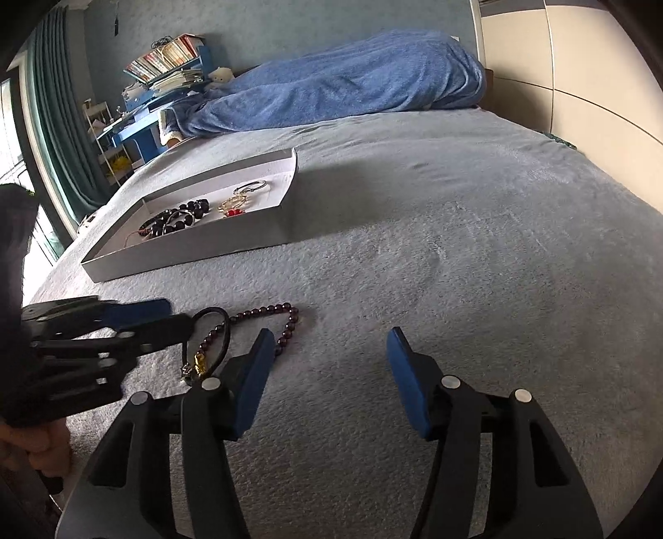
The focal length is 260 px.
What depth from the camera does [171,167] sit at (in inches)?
25.87

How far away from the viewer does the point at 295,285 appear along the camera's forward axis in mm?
180

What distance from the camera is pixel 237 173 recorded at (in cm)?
35.3

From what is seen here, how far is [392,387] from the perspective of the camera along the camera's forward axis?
0.11 m

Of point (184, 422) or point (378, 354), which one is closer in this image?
point (184, 422)

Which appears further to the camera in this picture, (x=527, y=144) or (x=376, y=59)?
(x=376, y=59)

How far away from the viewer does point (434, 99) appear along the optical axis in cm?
70.3

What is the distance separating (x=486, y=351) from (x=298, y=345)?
0.350ft

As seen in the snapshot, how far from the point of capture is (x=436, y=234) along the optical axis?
0.649 feet

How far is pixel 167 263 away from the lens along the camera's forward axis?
0.23 m

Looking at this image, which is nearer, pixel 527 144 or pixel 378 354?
pixel 378 354

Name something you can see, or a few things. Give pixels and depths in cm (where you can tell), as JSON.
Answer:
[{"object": "dark red bead bracelet", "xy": [293, 319]}, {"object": "blue blanket", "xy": [352, 83], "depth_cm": 78.6}, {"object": "gold charm", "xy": [199, 365], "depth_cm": 13.5}, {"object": "grey tray", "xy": [199, 248], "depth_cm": 21.7}]

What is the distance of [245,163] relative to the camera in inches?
13.61

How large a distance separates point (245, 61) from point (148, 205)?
5.336ft

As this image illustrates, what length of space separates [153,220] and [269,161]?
21.2 centimetres

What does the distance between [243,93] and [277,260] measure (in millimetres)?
1072

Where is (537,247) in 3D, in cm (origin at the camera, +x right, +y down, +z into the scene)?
(17.8, -2.1, 16.1)

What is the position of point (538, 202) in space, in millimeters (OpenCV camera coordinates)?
(240, -79, 208)
